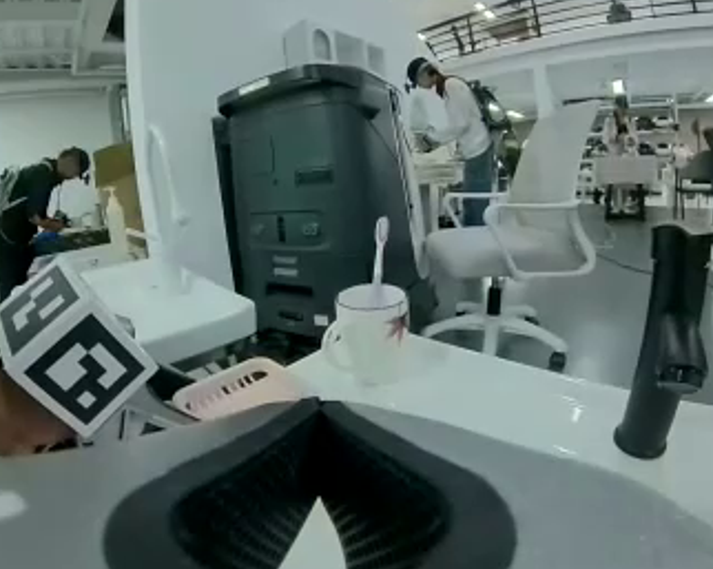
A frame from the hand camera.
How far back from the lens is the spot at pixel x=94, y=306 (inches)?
6.1 inches.

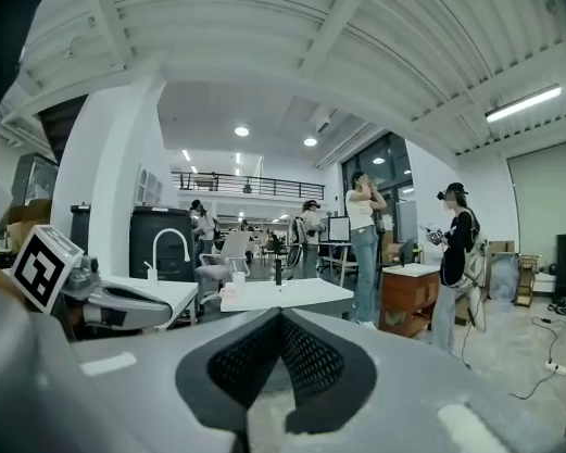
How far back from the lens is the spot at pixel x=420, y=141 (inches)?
77.7 inches.

